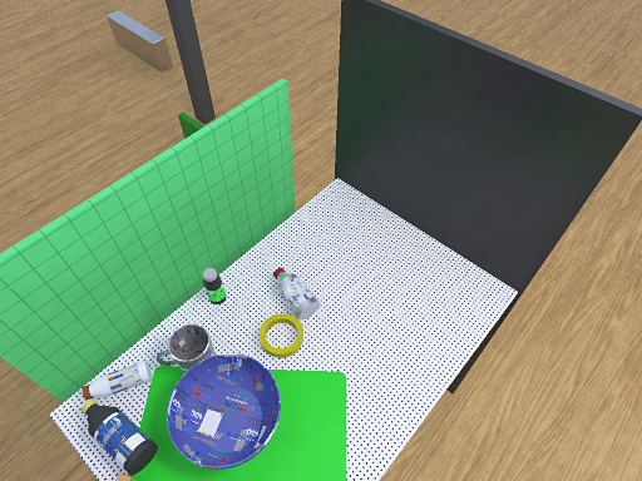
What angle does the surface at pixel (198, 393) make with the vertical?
~44 degrees
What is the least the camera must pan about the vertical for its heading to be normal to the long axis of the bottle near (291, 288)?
~53 degrees
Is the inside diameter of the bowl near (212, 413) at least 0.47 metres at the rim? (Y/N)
N
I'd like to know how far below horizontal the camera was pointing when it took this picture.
~53 degrees
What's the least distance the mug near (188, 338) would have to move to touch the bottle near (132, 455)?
~0.12 metres
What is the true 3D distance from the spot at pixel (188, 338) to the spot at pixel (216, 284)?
~0.14 metres
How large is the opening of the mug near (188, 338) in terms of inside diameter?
~0.08 metres
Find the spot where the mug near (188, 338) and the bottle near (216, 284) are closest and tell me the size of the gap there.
~0.10 metres
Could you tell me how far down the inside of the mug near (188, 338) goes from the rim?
~0.09 metres
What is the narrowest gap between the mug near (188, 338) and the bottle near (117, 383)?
~0.03 metres
